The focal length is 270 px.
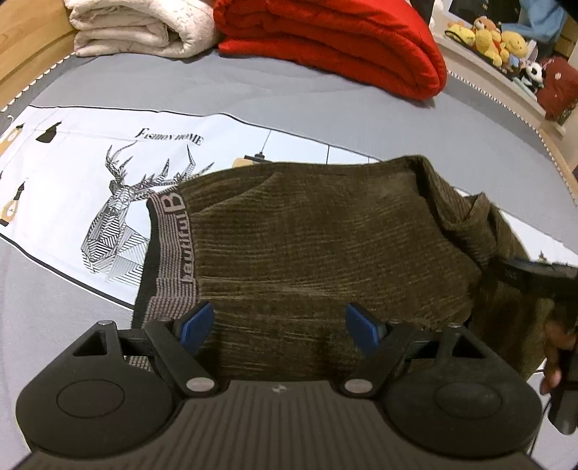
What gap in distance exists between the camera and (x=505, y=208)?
0.406m

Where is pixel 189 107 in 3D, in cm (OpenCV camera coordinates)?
(-16.3, -23.2, 41.0)

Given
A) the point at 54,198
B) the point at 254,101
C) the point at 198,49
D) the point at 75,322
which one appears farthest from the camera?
the point at 198,49

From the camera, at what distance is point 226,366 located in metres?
0.204

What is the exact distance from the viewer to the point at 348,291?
25.2 cm

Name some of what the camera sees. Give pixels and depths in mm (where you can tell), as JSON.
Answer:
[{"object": "grey bed", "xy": [216, 90], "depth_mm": 450}, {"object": "bedsheet panel", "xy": [72, 173], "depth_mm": 306}, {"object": "cream blanket", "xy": [137, 25]}]

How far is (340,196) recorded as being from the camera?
1.066 feet

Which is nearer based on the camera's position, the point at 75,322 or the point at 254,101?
the point at 75,322

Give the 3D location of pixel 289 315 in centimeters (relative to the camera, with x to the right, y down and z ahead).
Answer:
(0.6, 6.6, 23.0)

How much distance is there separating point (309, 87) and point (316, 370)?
51.4 cm

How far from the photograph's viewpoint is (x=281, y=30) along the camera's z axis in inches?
18.49

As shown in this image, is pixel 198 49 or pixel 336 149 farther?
pixel 198 49

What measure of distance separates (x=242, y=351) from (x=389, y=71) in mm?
629

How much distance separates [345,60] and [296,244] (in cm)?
49.6

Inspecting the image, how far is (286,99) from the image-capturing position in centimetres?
45.6

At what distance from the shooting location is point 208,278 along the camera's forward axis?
243 millimetres

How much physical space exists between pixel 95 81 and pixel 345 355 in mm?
747

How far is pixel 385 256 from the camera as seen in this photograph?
269 mm
